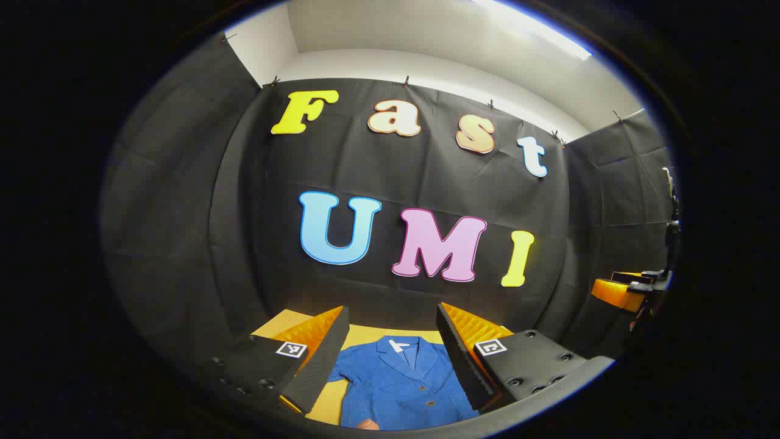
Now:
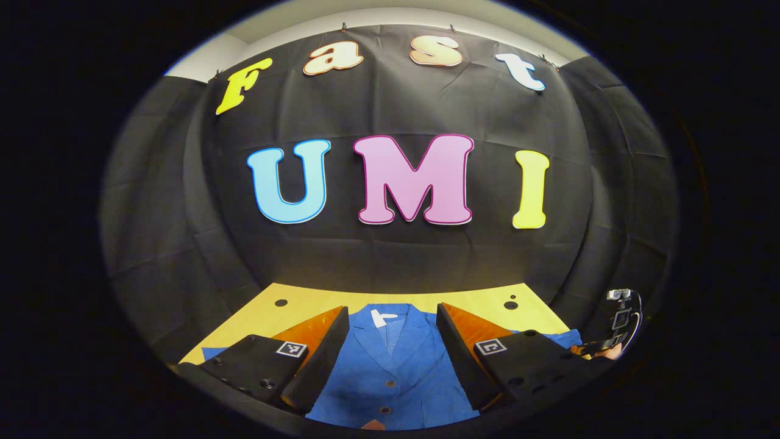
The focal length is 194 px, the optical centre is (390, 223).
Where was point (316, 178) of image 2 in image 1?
[363, 232]
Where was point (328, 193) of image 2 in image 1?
[370, 246]
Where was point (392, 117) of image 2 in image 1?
[435, 196]
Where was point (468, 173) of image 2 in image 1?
[478, 247]
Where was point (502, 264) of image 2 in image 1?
[488, 312]
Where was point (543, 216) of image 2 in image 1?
[523, 278]
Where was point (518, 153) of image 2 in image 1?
[513, 233]
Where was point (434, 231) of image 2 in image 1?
[445, 285]
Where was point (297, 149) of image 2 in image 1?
[352, 202]
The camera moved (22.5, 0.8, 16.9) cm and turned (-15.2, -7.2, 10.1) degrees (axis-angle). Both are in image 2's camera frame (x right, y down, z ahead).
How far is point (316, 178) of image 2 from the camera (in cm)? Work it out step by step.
In image 1: (363, 232)
Lens distortion: too large to triangulate
Estimated depth ≈ 59.5 cm
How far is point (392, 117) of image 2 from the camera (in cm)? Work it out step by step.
In image 1: (435, 196)
Lens distortion: too large to triangulate
Estimated depth ≈ 51.9 cm
